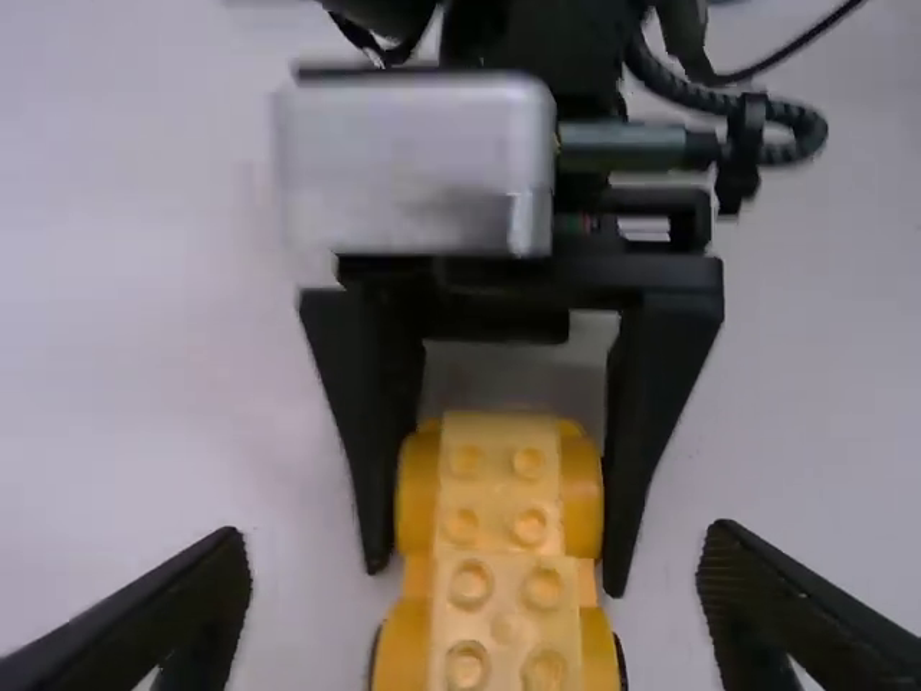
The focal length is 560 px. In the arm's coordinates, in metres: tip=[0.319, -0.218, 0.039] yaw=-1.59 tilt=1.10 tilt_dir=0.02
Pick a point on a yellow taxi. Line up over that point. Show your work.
Yellow taxi: pixel (504, 482)
Going straight down, the gripper lands at: (487, 604)
Error right in the image ≈ 0.004 m
Error up in the image ≈ 0.028 m
Image right, in the arm's axes = (cos(yaw), sin(yaw)) = (cos(-1.59), sin(-1.59)) = (-0.019, -1.000)
Image up, in the arm's axes = (-sin(yaw), cos(yaw)) = (1.000, -0.019)
Move = error right × image right + error up × image up = 0.004 × (-0.019, -1.000) + 0.028 × (1.000, -0.019) = (0.028, -0.005) m
Target = tip + move = (0.319, -0.218) + (0.028, -0.005) = (0.347, -0.223) m
Length of the move = √(0.028² + (-0.005)²) = 0.028 m
Lined up to begin with (within 0.02 m)? 0.028 ≥ 0.02, so no
